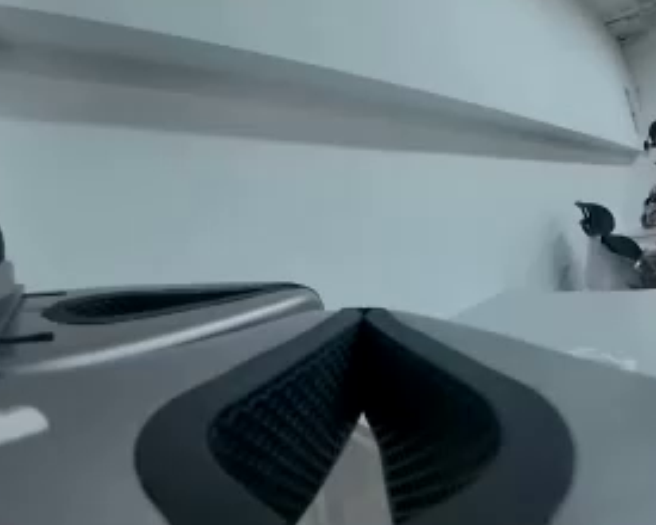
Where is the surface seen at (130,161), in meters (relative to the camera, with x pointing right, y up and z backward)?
(-0.430, 0.191, -0.720)

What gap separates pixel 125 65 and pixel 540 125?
176.4cm

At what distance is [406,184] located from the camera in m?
1.16

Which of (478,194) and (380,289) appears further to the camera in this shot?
(478,194)

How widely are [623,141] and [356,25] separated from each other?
2.95 metres

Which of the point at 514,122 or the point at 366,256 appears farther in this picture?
the point at 514,122

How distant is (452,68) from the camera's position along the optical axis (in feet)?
3.48

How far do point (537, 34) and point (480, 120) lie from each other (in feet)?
2.82

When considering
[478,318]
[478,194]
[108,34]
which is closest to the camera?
[108,34]

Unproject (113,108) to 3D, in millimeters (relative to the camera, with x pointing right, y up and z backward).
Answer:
(-478, 298, -687)

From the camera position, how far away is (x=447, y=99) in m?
1.07

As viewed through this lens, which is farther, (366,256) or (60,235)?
(366,256)

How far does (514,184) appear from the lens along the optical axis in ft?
5.08

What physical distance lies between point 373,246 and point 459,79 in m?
0.66

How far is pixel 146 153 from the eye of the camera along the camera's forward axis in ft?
2.42

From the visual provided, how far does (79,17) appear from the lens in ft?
1.68

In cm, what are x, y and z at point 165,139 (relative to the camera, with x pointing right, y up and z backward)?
(-37.2, 25.4, -75.6)

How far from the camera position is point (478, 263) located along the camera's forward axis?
1365 millimetres

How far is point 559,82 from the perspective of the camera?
5.357ft

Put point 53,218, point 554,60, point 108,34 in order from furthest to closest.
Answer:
point 554,60 → point 53,218 → point 108,34

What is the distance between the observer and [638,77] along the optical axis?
10.209 feet

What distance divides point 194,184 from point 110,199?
18.2cm

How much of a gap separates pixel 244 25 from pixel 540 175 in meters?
1.71
